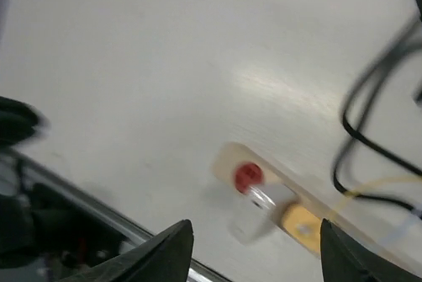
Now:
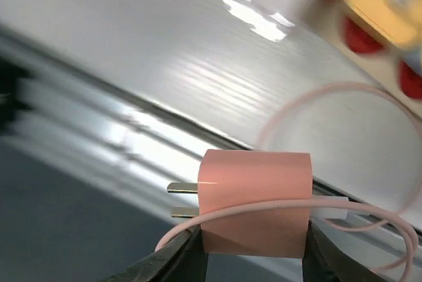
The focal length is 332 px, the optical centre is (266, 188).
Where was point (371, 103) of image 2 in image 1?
hidden
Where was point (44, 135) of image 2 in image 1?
hidden
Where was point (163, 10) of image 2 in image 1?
[211, 214]
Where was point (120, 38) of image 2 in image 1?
hidden
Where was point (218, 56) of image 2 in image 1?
[239, 241]
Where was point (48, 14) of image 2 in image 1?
[150, 212]
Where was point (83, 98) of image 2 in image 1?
hidden
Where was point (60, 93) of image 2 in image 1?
hidden
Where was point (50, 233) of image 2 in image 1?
out of view
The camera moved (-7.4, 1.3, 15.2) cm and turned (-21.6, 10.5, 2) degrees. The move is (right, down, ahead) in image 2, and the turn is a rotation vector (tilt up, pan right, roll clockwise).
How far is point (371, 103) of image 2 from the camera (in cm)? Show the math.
Match in image 1: hidden, so can't triangulate
Depth ≈ 24.4 cm
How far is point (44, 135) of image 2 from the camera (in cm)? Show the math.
Match in image 1: hidden, so can't triangulate
Depth ≈ 31.0 cm
